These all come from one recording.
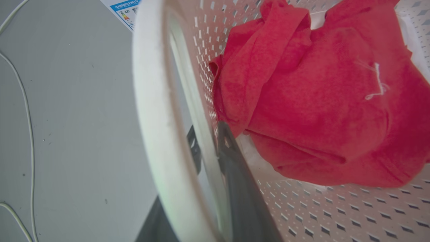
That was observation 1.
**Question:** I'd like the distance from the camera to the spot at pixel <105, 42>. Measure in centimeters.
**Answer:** roughly 51.9cm

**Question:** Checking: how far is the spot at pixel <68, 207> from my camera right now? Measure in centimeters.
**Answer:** roughly 47.7cm

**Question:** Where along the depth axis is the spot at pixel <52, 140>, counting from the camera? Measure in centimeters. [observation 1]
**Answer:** roughly 51.3cm

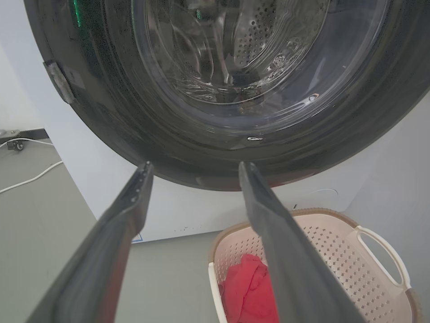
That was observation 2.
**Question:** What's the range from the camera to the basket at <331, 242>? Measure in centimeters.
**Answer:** roughly 49.6cm

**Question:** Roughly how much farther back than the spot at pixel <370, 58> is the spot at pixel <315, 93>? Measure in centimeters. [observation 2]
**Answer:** roughly 5.1cm

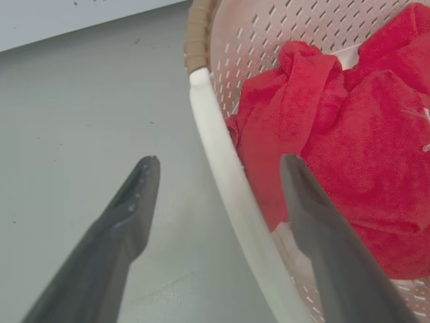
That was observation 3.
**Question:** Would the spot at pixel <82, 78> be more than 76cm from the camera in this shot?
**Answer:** no

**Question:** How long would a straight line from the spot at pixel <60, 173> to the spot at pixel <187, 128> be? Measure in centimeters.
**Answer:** roughly 13.0cm

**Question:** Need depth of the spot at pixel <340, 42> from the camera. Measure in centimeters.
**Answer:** roughly 26.1cm

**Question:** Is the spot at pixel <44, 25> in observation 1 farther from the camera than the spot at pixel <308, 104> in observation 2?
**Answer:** yes

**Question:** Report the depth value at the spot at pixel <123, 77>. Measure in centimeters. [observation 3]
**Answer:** roughly 31.1cm

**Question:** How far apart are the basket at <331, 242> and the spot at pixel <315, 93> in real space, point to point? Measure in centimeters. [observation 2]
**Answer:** roughly 33.6cm

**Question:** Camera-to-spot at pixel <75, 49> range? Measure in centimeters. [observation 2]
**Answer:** roughly 20.9cm

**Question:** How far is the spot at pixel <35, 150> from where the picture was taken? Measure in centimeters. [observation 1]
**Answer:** roughly 51.5cm

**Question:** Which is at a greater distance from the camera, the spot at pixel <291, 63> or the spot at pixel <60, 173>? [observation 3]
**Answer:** the spot at pixel <60, 173>

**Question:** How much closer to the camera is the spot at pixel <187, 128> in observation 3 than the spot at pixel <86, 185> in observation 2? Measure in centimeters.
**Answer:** 9.2cm

